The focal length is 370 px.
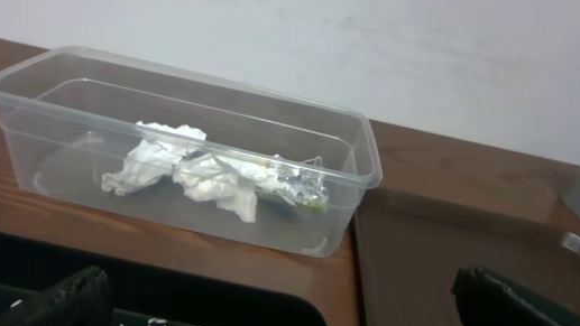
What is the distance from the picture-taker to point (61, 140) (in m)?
0.274

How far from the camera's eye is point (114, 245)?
294mm

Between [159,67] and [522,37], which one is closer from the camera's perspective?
[159,67]

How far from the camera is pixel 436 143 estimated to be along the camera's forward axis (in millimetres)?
607

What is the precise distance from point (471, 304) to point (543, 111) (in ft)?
2.171

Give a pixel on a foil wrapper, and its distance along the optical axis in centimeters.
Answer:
[298, 182], 28.4 centimeters

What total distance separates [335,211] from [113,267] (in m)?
0.170

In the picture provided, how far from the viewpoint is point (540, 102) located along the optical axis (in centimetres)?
60.9

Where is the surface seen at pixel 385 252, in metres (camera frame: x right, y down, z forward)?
(0.093, 0.088, 0.360)

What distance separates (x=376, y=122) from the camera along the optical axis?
631 millimetres

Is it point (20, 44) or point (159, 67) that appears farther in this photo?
point (20, 44)

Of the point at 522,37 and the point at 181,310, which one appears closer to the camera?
the point at 181,310

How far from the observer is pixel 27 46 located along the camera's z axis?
581mm

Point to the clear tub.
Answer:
(21,89)

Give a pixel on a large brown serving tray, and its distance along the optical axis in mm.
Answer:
(459,255), 382 mm

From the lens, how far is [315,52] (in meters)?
0.579

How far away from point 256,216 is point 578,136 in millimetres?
633

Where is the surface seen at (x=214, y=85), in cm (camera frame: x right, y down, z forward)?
(-7.9, -8.1, 37.8)

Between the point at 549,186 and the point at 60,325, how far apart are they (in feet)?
2.179

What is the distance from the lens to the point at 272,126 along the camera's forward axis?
15.55 inches

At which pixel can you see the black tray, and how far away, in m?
[257, 295], 0.241 m
